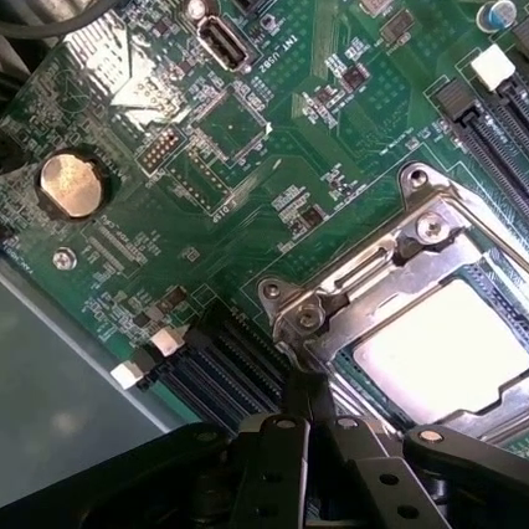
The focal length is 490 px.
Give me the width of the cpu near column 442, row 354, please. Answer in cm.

4.2 centimetres

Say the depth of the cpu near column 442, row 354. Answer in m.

0.149 metres

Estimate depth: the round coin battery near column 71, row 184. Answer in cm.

15.0 centimetres

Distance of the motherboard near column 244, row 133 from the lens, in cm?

14.2 centimetres

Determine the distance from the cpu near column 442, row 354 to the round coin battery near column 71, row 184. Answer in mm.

125 millimetres

